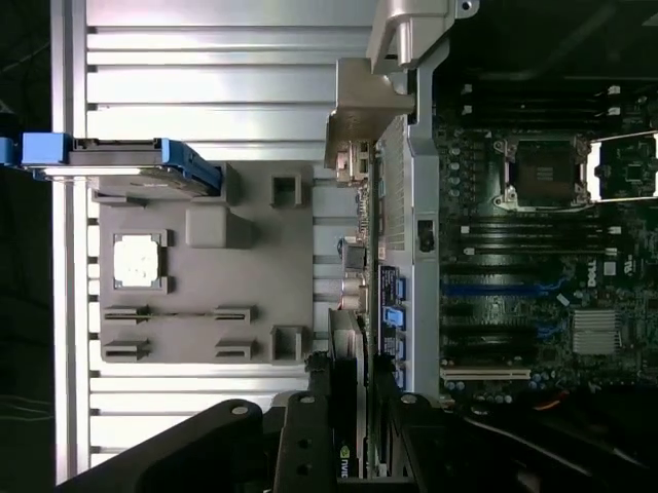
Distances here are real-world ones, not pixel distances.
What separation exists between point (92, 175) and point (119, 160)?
0.02 m

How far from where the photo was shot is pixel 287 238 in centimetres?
41.4

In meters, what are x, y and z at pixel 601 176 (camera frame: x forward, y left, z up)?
(0.397, -0.272, 0.075)

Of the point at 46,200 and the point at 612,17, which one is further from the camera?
the point at 46,200

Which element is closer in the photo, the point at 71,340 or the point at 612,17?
the point at 612,17

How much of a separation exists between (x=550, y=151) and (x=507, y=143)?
0.145 feet

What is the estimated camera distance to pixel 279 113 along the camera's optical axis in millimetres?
417

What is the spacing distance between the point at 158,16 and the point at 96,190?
7.80 inches

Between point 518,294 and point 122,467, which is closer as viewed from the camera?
point 122,467

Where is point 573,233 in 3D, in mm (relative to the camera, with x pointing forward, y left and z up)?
(399, -244, 18)

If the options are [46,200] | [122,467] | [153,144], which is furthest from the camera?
[46,200]

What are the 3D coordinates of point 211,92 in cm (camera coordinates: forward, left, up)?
(41.7, 12.1, 16.4)

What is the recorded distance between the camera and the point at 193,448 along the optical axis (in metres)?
0.08

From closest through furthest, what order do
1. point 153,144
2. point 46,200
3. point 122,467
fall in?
point 122,467 < point 153,144 < point 46,200

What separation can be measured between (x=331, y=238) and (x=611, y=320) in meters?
0.29

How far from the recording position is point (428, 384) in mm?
250

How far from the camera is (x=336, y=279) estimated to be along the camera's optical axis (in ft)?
1.37

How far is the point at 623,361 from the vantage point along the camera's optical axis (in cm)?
40.2

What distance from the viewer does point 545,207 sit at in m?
0.40

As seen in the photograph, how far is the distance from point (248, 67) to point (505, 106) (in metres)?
0.26

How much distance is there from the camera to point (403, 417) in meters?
0.10

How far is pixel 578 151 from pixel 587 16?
139 millimetres

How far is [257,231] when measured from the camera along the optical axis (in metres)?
0.41
